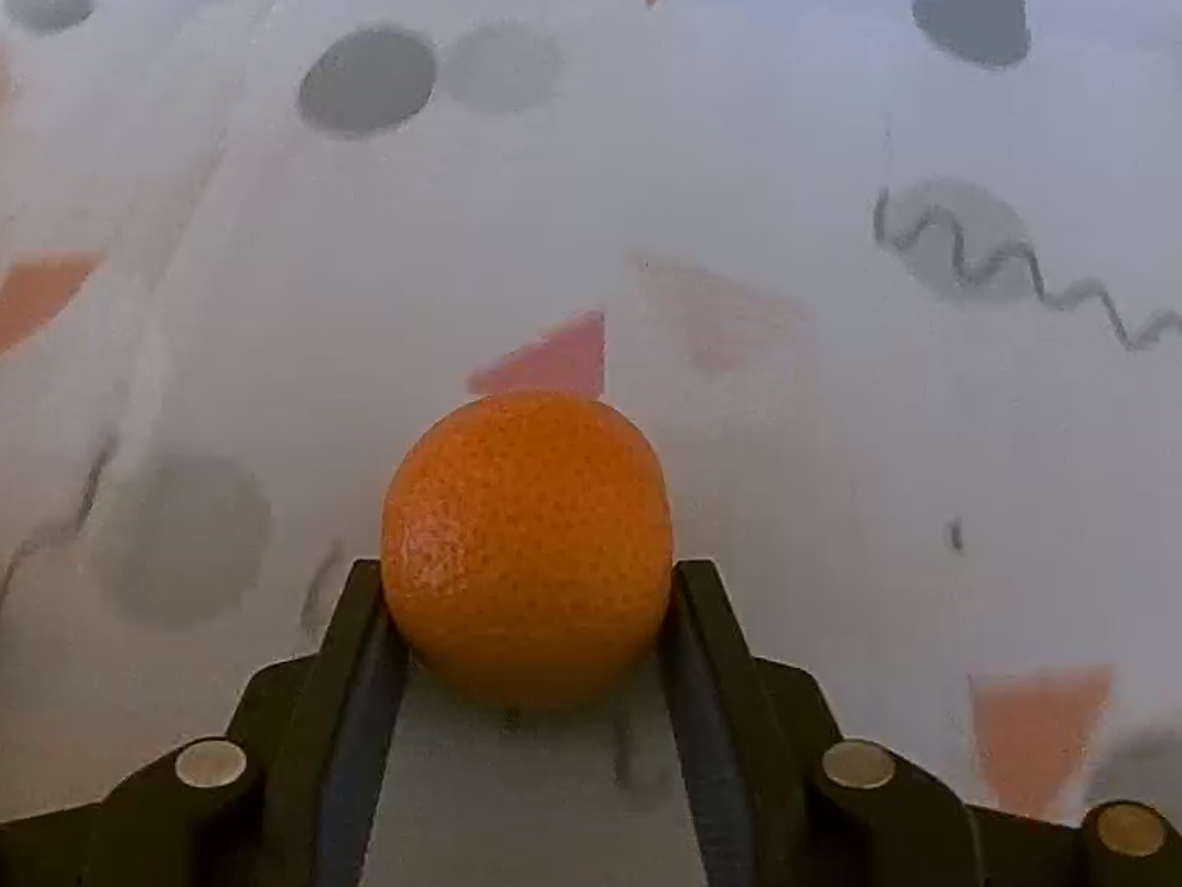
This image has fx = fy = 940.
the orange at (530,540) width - 0.034 metres
